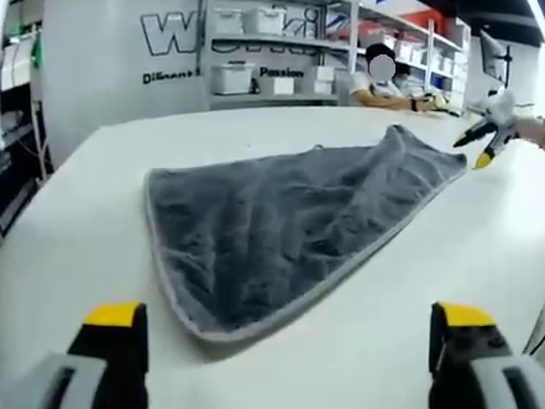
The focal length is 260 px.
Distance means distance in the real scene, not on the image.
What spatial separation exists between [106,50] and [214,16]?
1.15 meters

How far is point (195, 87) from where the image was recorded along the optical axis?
1955mm

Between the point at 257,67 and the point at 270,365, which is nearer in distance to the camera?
the point at 270,365

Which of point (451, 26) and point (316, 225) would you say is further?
point (451, 26)

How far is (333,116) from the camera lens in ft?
3.23

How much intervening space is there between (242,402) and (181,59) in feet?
9.43

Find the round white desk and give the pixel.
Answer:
(61, 200)

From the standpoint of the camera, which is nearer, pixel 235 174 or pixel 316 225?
pixel 316 225

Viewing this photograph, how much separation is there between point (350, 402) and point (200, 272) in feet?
0.51

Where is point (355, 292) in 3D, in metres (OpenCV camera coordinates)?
(0.071, 0.079, 0.213)

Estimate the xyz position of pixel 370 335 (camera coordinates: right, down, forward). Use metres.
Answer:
(0.072, 0.102, 0.171)

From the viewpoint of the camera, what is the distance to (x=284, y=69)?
286.5cm

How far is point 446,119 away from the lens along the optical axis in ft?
4.21

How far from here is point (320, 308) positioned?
0.652ft

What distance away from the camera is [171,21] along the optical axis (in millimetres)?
2061

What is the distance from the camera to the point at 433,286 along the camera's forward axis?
0.679 feet

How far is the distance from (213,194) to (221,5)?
2.85m

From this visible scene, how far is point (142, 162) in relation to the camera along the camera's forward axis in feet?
1.64
